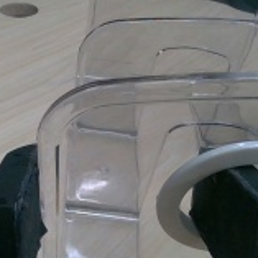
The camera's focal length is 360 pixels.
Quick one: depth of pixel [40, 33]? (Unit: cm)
41.0 centimeters.
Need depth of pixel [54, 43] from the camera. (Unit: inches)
15.6 inches.
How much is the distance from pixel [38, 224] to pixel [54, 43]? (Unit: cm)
33.6 centimeters.
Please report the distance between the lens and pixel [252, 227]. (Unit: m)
0.072 meters.
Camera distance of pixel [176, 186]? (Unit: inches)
3.4 inches.
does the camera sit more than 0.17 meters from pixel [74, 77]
Yes.
